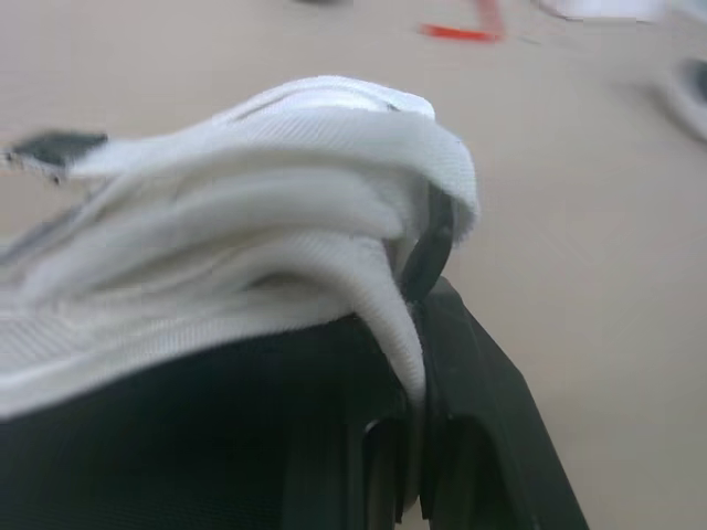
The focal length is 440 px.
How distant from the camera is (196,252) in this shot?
65mm

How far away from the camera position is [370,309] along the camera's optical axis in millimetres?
61

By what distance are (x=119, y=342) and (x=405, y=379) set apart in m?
0.043

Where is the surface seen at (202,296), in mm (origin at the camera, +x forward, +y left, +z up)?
(66, 23, -5)

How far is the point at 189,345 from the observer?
0.063 metres

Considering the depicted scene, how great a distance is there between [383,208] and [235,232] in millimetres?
22

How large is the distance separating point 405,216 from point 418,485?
40 millimetres

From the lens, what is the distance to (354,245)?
0.203 feet

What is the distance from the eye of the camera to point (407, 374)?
2.39 inches

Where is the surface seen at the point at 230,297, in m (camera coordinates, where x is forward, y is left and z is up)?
(0.065, 0.019, -0.005)

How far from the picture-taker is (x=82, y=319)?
6.7cm

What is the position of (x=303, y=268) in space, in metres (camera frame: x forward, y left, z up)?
(0.062, 0.007, -0.001)

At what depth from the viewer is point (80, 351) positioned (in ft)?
0.218

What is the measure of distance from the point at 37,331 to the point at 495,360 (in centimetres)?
7.0

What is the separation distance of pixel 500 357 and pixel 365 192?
0.030m

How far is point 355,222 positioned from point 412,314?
0.054 ft

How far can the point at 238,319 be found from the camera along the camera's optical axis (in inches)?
2.51

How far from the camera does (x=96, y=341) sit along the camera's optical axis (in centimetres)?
6.6
